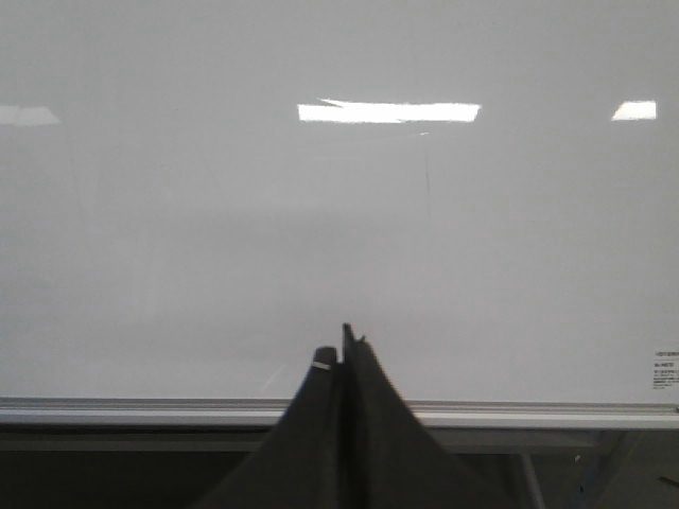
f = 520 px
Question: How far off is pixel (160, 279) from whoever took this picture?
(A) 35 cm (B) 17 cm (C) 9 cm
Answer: A

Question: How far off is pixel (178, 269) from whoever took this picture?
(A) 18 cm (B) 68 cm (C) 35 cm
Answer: C

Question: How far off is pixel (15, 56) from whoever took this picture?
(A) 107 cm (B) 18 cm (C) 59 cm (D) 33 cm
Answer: D

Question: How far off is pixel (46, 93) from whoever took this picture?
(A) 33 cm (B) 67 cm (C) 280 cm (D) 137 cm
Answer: A

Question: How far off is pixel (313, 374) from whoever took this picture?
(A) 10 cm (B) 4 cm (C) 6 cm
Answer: A

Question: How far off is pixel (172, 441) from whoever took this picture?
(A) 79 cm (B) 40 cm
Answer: B

